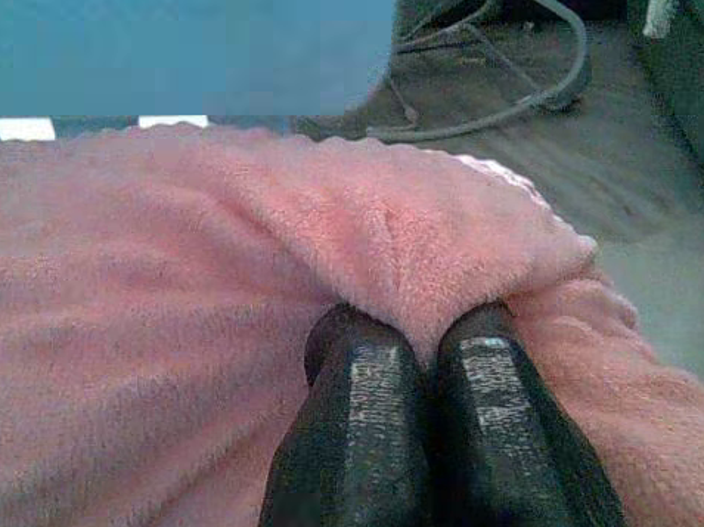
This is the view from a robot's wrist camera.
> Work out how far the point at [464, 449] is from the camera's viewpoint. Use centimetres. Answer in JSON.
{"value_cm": 6.4}
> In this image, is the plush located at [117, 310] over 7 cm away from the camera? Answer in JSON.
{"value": true}
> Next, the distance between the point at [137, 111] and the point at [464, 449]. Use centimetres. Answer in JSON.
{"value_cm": 29.9}
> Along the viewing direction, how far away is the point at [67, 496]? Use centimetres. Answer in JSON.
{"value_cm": 8.7}
